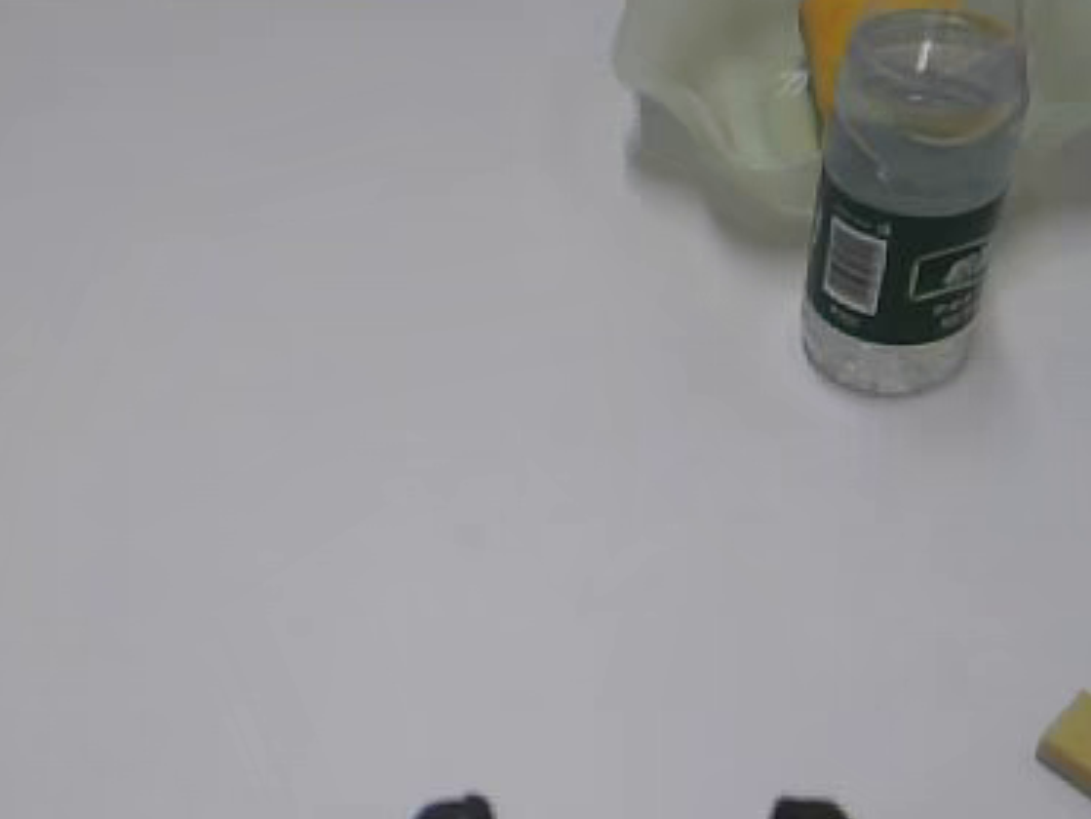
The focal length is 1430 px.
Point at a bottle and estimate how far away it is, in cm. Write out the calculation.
Location: (934, 71)
Edge pixels: (834, 105), (1017, 146)
Apparent span = √((1017 − 834)² + (146 − 105)²) = 188 px
Actual span ≈ 5.5 cm
Depth = focal length × actual span / apparent span = 1430 × 5.5 / 188 = 41.8 cm
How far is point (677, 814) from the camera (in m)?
0.390
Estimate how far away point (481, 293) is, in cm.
53.5
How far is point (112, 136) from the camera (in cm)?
60.7
